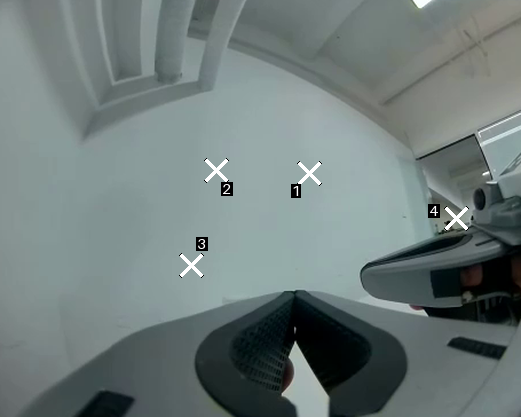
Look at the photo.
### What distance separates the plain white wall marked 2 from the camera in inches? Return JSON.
{"answer_in": 30.8}

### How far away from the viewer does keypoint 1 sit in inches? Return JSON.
{"answer_in": 38.6}

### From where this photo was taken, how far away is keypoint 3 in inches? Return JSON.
{"answer_in": 25.7}

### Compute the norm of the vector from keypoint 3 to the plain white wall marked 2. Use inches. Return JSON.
{"answer_in": 16.2}

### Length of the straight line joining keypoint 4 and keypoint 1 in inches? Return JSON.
{"answer_in": 212.3}

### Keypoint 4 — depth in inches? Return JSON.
{"answer_in": 114.2}

